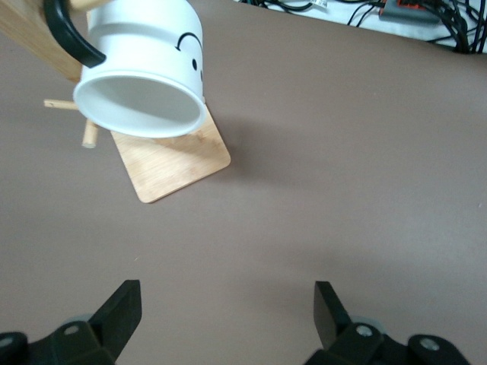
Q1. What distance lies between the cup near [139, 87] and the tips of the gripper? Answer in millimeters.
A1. 177

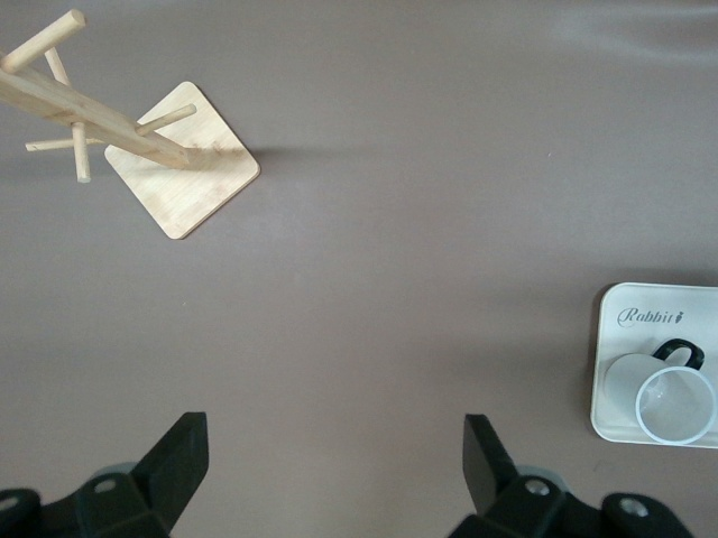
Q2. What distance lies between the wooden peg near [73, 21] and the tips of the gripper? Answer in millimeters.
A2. 290

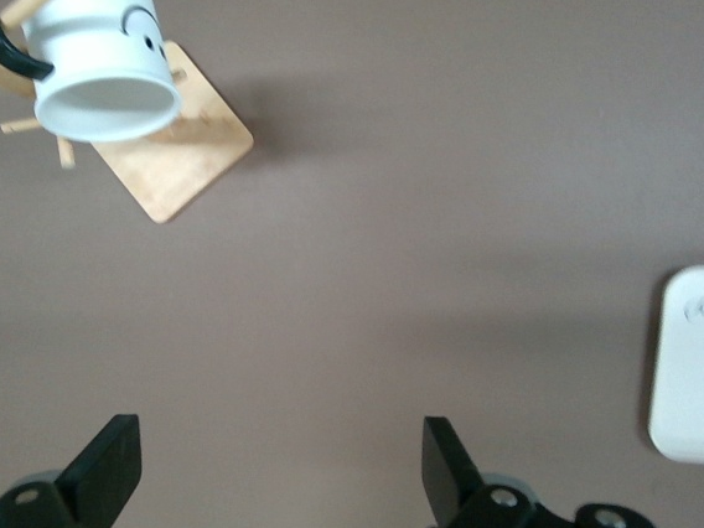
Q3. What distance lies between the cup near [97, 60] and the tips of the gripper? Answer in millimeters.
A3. 254

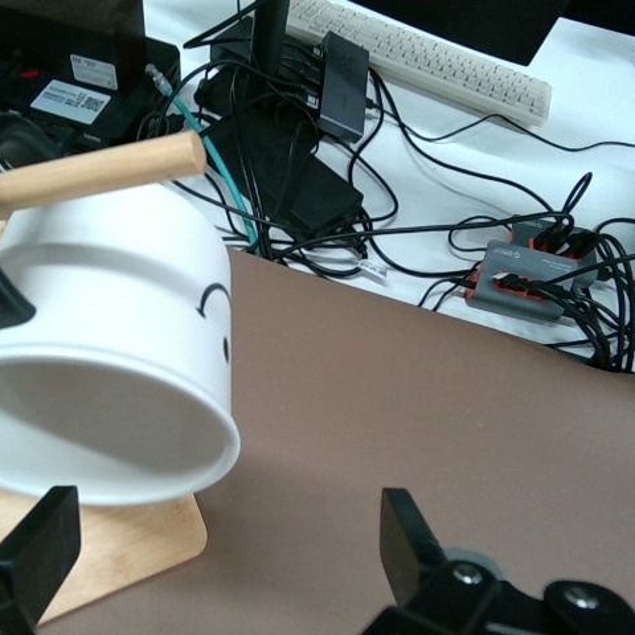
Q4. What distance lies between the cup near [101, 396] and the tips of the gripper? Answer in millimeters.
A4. 62

